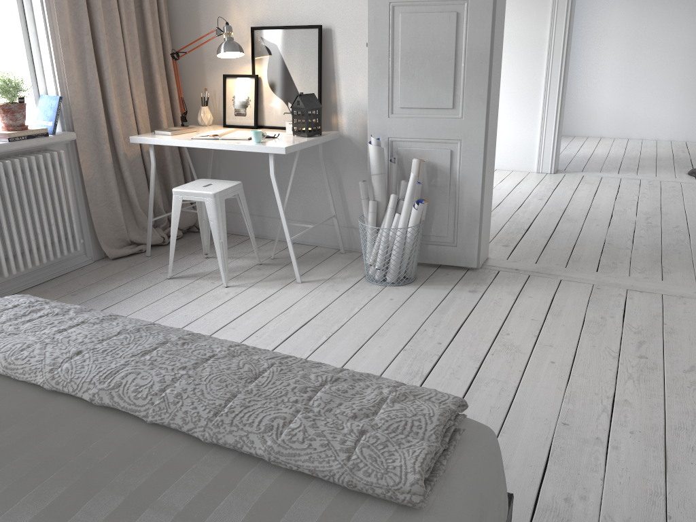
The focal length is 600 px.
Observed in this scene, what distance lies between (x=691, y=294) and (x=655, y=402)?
1217 millimetres

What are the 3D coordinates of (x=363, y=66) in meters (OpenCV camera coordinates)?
(0.09, -1.13, 3.55)

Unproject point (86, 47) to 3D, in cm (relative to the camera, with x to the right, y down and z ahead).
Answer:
(-149, -121, 345)

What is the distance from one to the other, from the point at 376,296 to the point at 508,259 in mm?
1027

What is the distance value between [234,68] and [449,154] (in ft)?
5.13

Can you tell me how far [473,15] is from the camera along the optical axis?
3.13 metres

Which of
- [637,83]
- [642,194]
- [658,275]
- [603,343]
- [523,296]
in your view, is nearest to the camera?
[603,343]

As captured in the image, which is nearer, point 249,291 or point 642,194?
point 249,291

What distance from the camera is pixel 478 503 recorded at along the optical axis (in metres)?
1.09

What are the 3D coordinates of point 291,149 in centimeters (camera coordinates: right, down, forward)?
(-30, -58, 323)

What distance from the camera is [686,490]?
71.7 inches

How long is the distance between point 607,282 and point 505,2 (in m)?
1.65

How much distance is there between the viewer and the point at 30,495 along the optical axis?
1.05 meters

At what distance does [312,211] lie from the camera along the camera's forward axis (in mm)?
4012

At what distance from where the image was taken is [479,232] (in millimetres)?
3552

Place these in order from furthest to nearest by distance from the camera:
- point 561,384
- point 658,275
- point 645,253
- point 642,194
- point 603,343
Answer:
1. point 642,194
2. point 645,253
3. point 658,275
4. point 603,343
5. point 561,384

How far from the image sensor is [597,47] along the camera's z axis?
811 centimetres

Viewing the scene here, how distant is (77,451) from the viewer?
1149mm

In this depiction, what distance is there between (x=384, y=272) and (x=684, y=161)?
4.97 m

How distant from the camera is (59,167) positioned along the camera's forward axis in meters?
3.39

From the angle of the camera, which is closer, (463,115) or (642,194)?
(463,115)

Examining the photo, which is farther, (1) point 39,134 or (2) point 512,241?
(2) point 512,241

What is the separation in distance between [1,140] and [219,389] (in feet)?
8.66
